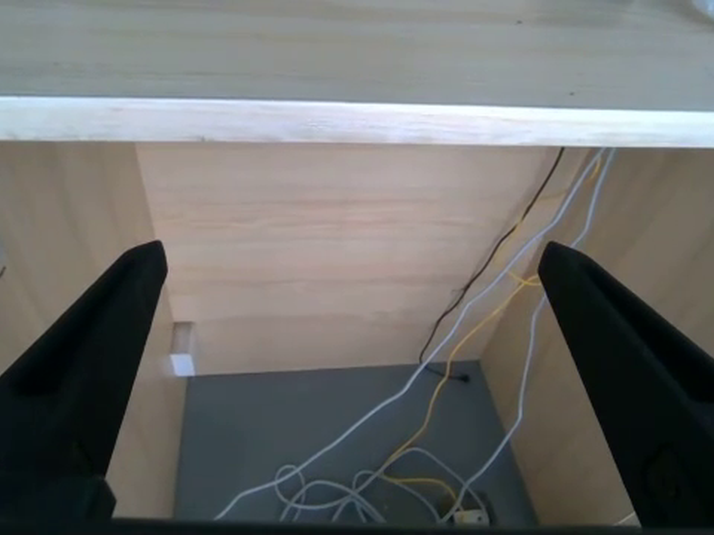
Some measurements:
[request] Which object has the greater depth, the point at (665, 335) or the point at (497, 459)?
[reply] The point at (497, 459).
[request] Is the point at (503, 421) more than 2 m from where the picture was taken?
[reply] No.
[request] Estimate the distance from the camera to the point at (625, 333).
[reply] 0.099 m.
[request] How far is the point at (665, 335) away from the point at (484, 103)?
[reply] 0.126 m.
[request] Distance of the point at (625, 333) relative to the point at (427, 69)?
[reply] 0.147 m.
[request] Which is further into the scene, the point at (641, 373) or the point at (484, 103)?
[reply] The point at (484, 103).
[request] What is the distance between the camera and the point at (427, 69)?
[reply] 0.209 m.
